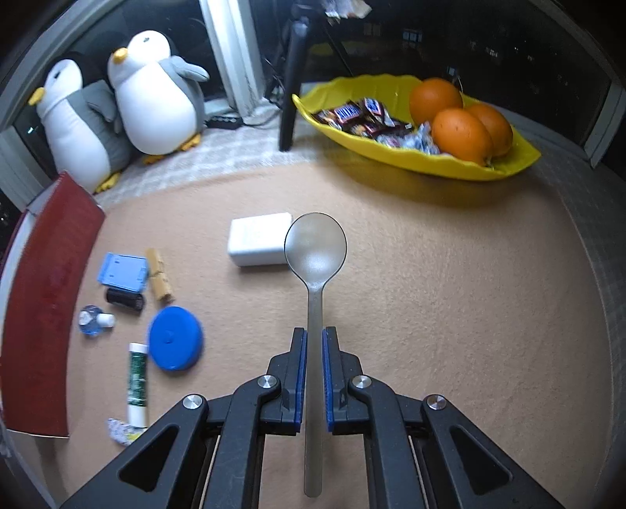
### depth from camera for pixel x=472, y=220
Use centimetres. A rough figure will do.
19

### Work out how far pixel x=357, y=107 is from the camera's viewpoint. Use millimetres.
239

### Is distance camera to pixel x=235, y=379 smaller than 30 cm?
Yes

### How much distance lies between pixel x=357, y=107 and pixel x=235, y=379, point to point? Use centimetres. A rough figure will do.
31

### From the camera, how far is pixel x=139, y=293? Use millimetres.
175

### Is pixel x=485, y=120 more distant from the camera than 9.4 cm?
Yes

